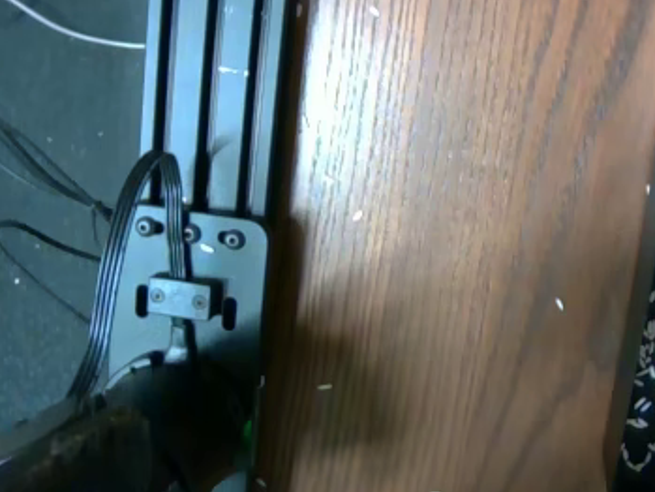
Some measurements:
Query: What is the direct line distance between point (477, 128) and point (378, 27) (centimetres)?
Result: 6.4 cm
Query: Point (378, 27) — depth (centimetres)?
Result: 27.1 cm
Query: Depth check: which is nearer the camera, point (136, 457) or point (213, 261)?
Result: point (136, 457)
Query: How far is point (76, 442) from where the picture was taken (centimetres)?
Result: 8.4 cm
Query: how far away is point (586, 121) from the camera in this shot
Use centimetres.
Result: 26.3 cm
Query: Need depth of point (548, 102) from the camera. Use centimetres.
Result: 26.4 cm
Query: What's the depth of point (477, 128) in this frame (centimetres)?
Result: 27.3 cm
